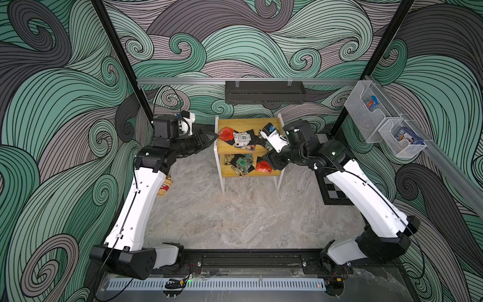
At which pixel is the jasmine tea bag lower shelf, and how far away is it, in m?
(242, 164), 0.864 m
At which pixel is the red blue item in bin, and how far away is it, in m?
(370, 103), 0.853 m
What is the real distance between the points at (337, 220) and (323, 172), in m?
0.554
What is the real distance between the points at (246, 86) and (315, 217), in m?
0.746
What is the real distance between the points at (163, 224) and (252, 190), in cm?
46.6
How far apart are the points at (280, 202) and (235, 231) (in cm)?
26.5
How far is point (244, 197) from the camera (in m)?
0.946
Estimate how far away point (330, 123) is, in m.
1.215
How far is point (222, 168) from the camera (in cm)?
87.0
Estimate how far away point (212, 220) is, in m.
0.864
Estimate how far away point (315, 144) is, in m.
0.484
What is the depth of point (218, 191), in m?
0.977
